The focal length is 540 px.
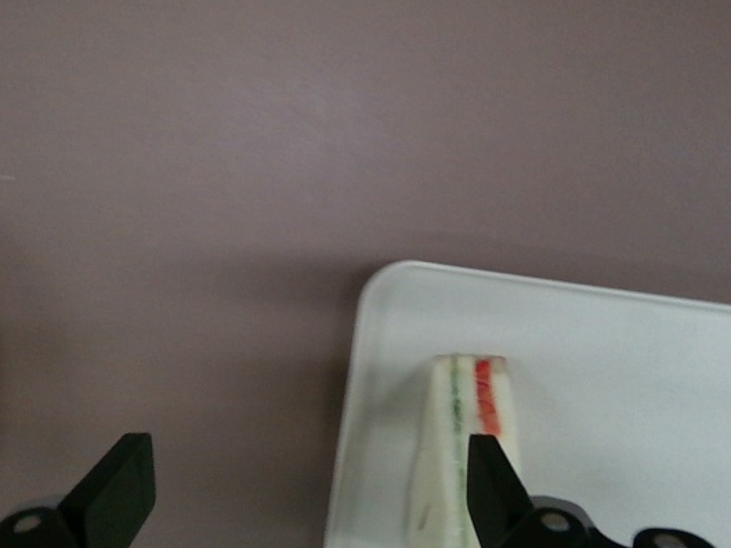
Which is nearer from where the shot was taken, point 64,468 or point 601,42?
point 601,42

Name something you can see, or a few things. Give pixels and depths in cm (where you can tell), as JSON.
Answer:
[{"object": "tray", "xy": [655, 387], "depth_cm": 37.4}, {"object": "sandwich", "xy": [462, 442]}]

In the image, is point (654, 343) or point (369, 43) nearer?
point (369, 43)

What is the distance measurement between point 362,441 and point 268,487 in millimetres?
76

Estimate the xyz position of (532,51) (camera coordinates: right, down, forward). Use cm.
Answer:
(10.6, -14.2, 34.0)

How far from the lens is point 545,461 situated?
38.0cm

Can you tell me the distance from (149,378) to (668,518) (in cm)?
38.1

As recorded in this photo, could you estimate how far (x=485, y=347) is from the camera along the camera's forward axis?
36.6cm

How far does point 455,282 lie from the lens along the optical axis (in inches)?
14.09

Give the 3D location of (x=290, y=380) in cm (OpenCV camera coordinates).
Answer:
(-5.1, 7.3, 36.9)

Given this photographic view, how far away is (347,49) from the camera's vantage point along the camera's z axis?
1.105ft

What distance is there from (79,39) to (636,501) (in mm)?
490

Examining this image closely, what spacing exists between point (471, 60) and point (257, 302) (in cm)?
21.0

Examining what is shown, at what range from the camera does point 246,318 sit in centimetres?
36.1

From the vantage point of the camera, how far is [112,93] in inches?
13.25

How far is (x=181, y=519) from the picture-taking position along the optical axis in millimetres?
382

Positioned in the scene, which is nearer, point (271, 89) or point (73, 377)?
point (271, 89)

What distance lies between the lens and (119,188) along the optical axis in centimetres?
34.5
